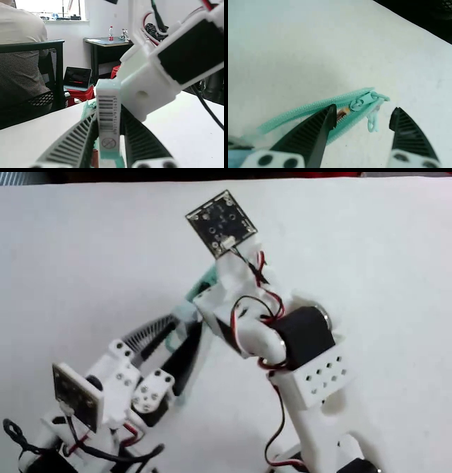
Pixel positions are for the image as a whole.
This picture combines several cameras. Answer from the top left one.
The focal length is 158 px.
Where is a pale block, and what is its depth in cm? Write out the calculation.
Location: (108, 117)
Edge pixels: (97, 118), (120, 118)
Size in pixels = 120 - 97 = 23 px
Real size ≈ 1.6 cm
Depth = focal length × real size / size in pixels = 158 × 1.6 / 23 = 11.0 cm
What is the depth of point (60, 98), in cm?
83.0
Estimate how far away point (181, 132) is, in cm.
46.0
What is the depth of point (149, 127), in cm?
47.9
